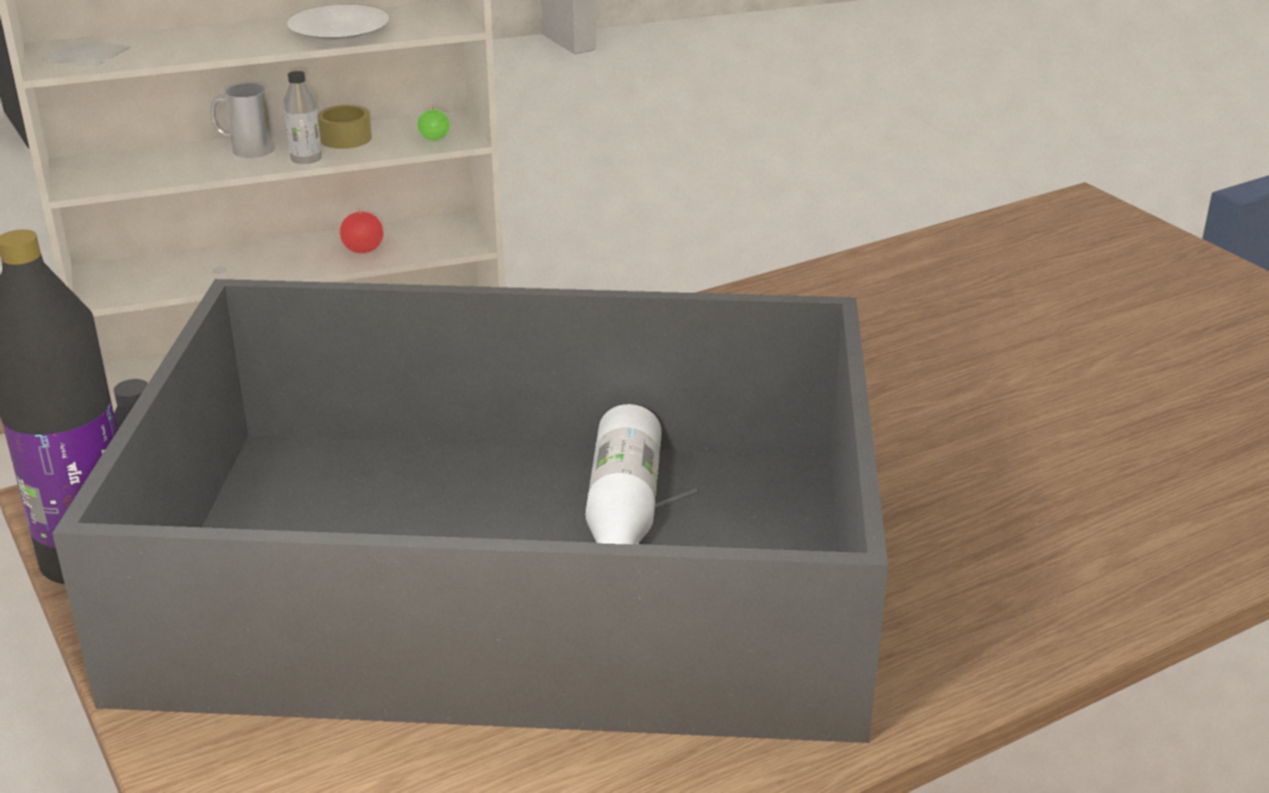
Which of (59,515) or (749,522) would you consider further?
(749,522)

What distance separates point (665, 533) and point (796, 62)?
10.908 ft

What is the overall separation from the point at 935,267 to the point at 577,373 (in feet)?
1.888

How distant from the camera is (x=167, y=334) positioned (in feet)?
10.013

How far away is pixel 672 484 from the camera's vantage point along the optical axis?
1.469 meters

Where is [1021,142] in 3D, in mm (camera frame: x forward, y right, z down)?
(4005, 995, -654)

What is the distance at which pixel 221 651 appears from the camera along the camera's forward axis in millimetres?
1176

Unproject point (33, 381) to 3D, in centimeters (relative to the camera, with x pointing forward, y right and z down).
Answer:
(123.9, -47.8, -1.2)

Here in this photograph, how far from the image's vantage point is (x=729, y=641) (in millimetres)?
1139

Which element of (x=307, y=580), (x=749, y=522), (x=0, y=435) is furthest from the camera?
(x=0, y=435)

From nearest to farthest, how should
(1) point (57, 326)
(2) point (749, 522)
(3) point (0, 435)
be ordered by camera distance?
(1) point (57, 326) < (2) point (749, 522) < (3) point (0, 435)

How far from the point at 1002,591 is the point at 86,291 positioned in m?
2.018

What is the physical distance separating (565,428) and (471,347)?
124 mm

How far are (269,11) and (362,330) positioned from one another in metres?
1.524

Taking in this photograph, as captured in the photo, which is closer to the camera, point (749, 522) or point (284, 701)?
point (284, 701)

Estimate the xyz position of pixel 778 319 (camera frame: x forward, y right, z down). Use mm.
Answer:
(1435, 133, -71)

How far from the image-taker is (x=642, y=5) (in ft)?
15.711

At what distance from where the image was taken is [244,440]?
1.530 m

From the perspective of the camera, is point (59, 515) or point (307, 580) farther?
point (59, 515)

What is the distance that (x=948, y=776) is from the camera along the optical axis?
2.113 metres

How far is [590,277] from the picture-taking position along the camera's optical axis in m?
3.368

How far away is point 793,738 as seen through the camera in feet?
3.888

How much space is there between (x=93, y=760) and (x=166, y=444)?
3.309 ft
